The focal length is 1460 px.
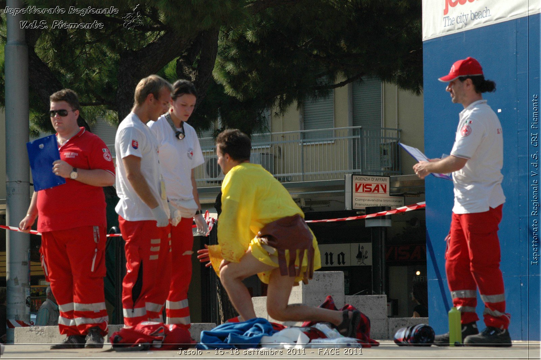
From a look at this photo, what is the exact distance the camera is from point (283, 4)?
22844mm

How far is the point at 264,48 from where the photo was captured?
2444cm

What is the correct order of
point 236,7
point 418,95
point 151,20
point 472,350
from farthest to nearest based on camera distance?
point 418,95, point 151,20, point 236,7, point 472,350

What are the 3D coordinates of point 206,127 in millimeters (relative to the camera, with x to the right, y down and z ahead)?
(-1123, -921, 25781)

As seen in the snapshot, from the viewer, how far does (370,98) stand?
3787 centimetres

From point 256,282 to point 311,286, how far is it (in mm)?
22975

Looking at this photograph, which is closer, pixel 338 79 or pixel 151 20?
pixel 151 20

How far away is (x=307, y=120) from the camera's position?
129ft

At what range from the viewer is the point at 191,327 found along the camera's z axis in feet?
48.7

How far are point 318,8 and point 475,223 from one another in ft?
44.1

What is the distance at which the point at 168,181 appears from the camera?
12.0 meters

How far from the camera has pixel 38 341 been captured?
15789mm

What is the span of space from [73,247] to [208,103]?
48.0 ft

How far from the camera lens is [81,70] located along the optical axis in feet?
81.2

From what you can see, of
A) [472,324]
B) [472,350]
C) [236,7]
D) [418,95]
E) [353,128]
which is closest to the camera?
[472,350]

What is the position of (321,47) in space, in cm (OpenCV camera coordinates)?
(89, -232, 2558)

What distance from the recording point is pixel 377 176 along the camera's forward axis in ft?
107

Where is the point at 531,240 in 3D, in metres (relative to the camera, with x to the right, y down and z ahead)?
(2.22, 0.52, 12.45)

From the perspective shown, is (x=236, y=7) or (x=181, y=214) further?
(x=236, y=7)

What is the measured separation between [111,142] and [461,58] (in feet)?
96.1

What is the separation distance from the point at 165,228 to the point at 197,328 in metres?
4.14

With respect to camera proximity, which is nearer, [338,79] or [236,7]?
[236,7]

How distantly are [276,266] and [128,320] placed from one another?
112 cm
